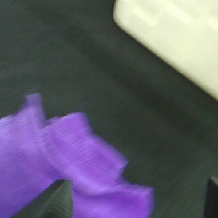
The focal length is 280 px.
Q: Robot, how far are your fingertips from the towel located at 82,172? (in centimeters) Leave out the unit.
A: 11.4
